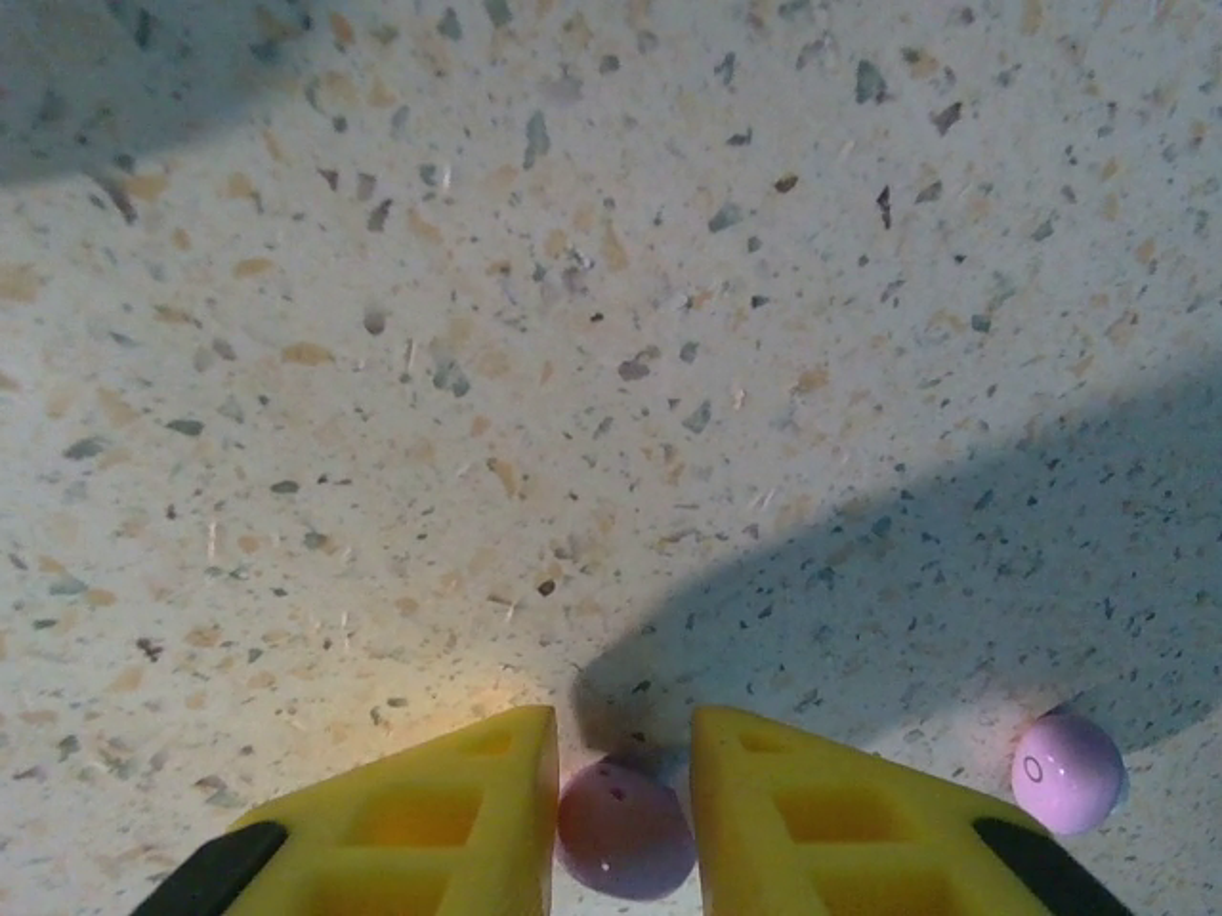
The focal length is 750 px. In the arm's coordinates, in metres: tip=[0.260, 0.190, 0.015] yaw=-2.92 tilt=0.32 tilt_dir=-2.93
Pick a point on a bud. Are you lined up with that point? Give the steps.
Bud: pixel (621, 840)
Going straight down, the gripper lands at: (611, 714)
Offset right in the picture ≈ -0.004 m
Offset up in the picture ≈ -0.007 m
Picture right, in the arm's axes = (cos(yaw), sin(yaw)) = (cos(-2.92), sin(-2.92)) = (-0.976, -0.220)
Picture up, in the arm's axes = (-sin(yaw), cos(yaw)) = (0.220, -0.976)
Move = offset right * picture right + offset up * picture up = -0.004 * (-0.976, -0.220) + (-0.007) * (0.220, -0.976) = (0.002, 0.008) m
Goal = tip + move = (0.260, 0.190) + (0.002, 0.008) = (0.262, 0.198) m
Length of the move = sqrt(0.002^2 + 0.008^2) = 0.008 m
Lined up (within 0.02 m)? 0.008 < 0.02, so yes
